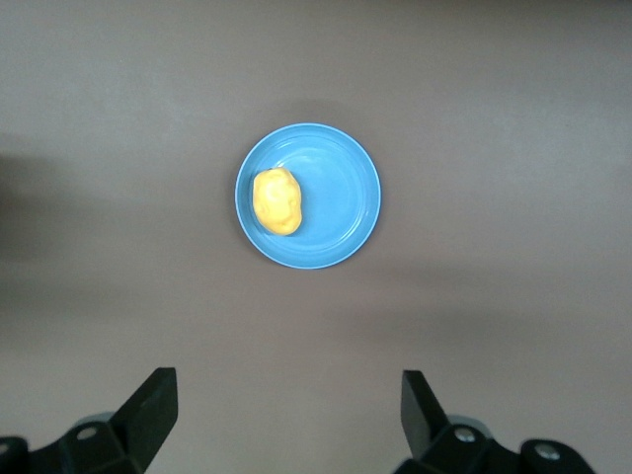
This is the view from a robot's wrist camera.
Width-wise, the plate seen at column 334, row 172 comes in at 20.1 cm.
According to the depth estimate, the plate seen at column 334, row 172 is 54.0 cm from the camera.
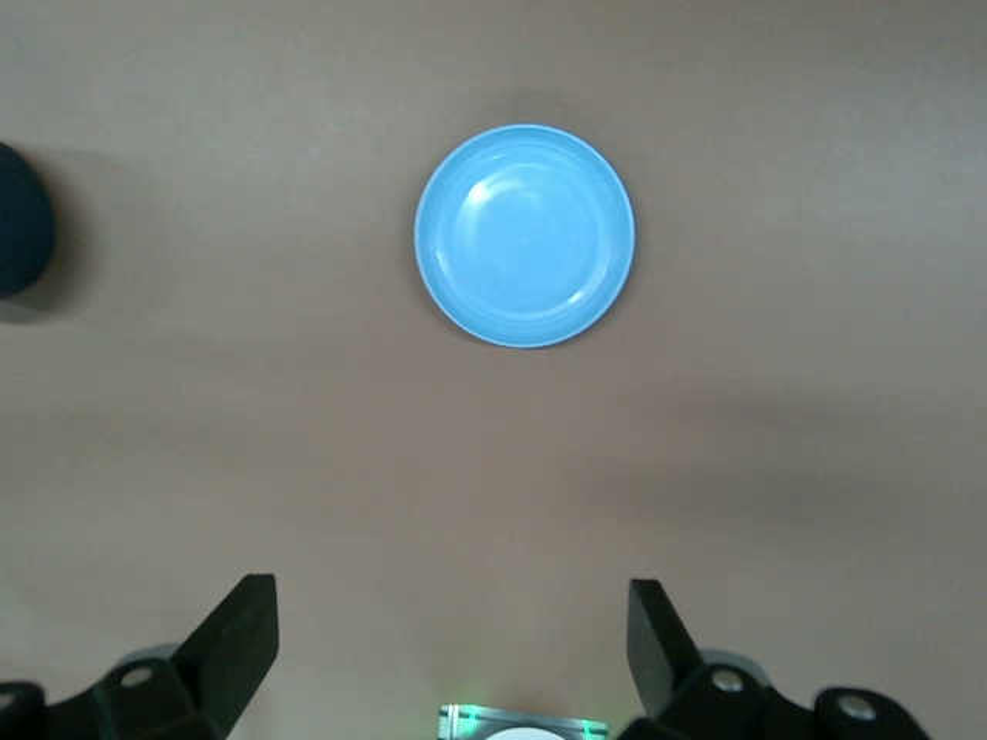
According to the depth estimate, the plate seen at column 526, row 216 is 56.0 cm from the camera.
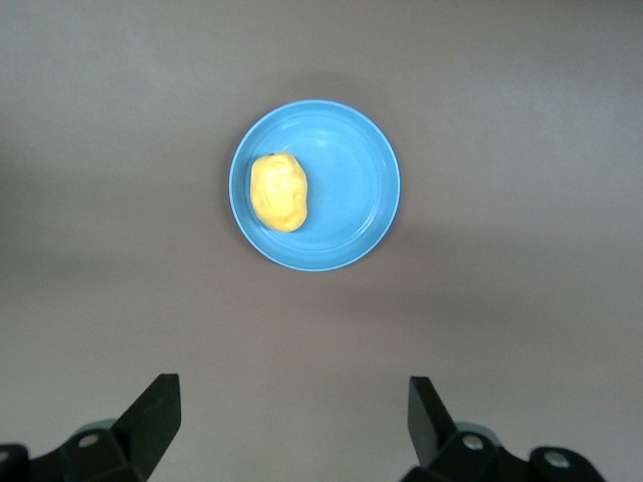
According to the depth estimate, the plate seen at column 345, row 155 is 46.7 cm from the camera.
